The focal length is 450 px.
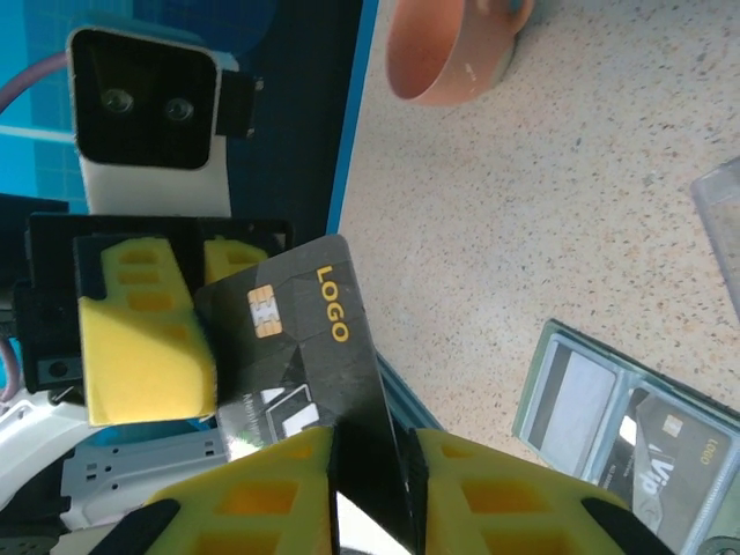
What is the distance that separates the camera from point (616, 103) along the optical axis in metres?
0.304

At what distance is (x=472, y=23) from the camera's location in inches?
13.14

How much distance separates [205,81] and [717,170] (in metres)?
0.269

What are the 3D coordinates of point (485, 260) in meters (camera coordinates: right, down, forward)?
(0.104, -0.020, 0.417)

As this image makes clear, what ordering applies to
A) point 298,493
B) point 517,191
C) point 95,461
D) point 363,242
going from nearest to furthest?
point 298,493 → point 517,191 → point 95,461 → point 363,242

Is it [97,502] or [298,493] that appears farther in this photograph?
[97,502]

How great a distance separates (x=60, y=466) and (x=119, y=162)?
15.37 inches

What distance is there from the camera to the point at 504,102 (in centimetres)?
39.8

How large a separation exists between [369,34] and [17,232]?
566 mm

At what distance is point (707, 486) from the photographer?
24.6 centimetres

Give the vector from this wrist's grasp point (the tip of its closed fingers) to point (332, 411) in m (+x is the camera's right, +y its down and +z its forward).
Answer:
(-0.009, -0.008, 0.000)

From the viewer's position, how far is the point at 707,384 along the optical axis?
25.5 centimetres

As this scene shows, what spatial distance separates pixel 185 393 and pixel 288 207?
673mm

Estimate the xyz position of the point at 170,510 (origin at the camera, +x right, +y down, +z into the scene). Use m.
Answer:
(-0.027, 0.031, 0.061)

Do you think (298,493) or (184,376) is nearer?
(298,493)

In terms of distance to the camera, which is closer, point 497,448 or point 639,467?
point 639,467

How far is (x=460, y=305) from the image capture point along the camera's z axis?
44.7 centimetres

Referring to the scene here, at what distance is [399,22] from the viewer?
415 millimetres

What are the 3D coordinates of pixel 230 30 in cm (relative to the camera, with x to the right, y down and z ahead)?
(-19.3, -34.5, 61.5)

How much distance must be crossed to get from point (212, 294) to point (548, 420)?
30.4 centimetres

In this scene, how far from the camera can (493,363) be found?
0.406m

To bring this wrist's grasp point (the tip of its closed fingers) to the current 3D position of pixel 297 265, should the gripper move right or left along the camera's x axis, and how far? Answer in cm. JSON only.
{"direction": "left", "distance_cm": 1.7}

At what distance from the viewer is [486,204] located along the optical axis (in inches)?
16.41

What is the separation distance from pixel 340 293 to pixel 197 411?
0.150 ft

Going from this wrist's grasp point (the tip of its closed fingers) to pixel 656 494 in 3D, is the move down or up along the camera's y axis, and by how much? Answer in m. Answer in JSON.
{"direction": "down", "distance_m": 0.093}

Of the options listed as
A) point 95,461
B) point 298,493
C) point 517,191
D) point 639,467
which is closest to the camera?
point 298,493

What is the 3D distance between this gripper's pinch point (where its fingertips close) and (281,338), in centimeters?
3.2
